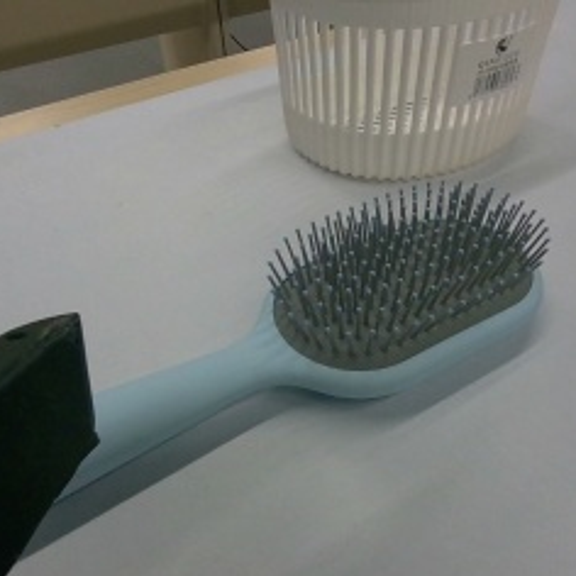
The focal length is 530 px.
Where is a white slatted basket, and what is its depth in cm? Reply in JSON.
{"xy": [406, 72], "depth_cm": 24.3}
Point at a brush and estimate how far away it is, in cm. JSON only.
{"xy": [406, 281], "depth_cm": 20.3}
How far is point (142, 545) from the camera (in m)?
0.16
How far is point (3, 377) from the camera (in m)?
0.07
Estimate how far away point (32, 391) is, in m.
0.07
